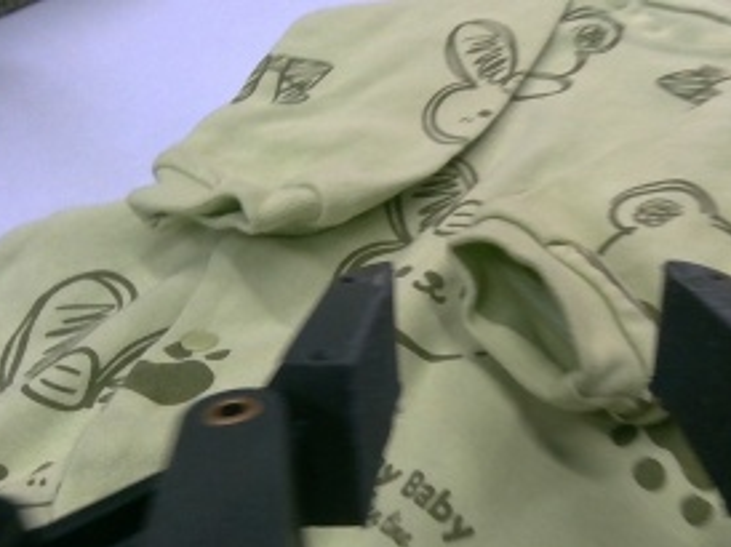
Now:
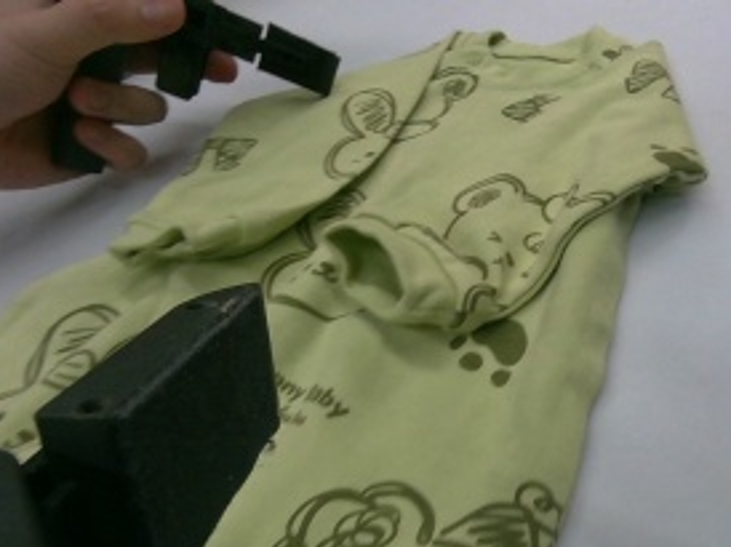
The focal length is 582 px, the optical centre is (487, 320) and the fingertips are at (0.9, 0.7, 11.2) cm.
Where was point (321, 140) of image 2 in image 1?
[420, 81]
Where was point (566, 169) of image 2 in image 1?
out of view
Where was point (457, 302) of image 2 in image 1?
[645, 387]
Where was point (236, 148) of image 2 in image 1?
[304, 72]
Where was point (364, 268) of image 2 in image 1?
[491, 295]
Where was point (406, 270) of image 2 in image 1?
[583, 331]
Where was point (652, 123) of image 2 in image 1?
out of view
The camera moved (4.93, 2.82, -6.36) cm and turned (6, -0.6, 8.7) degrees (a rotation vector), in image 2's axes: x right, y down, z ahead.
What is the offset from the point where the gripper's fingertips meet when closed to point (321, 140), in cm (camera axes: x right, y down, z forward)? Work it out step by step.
Match in image 1: (420, 81)
Lens distortion: small
With the camera's turn undone = (420, 81) rotated by (-6, 0.6, -8.7) degrees = (399, 161)
Parallax in x = 399 - 321 = 78 px
Pixels from centre = 399 - 487 = -88 px
Depth = (focal length × move right - pixels from centre × move ahead) / parallax = (582 × 4.93 - (-88) × (-6.36)) / 78 = (2869.26 - 559.68) / 78 = 2309.58 / 78 = 29.6 cm
Right of the camera = (x - centre x) × depth / focal length = (321 - 487) × 29.6 / 582 = -8.4 cm
Down from the camera = (y - centre y) × depth / focal length = (140 - 320) × 29.6 / 582 = -9.2 cm
From the fingertips = (right, down, depth) - fingertips = (-8.4, -9.2, 29.6) - (0.9, 0.7, 11.2) = (-9.3, -9.9, 18.4) cm
Would the fingertips close on that exact spot? no
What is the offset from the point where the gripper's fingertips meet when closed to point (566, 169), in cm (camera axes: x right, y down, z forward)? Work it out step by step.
Match in image 1: out of view, so can't triangulate
Depth ≈ 24.8 cm
Right of the camera = (x - centre x) × depth / focal length = (566 - 487) × 24.8 / 582 = 3.4 cm
Down from the camera = (y - centre y) × depth / focal length = (169 - 320) × 24.8 / 582 = -6.4 cm
From the fingertips = (right, down, depth) - fingertips = (3.4, -6.4, 24.8) - (0.9, 0.7, 11.2) = (2.5, -7.1, 13.6) cm
Would the fingertips close on that exact spot? no
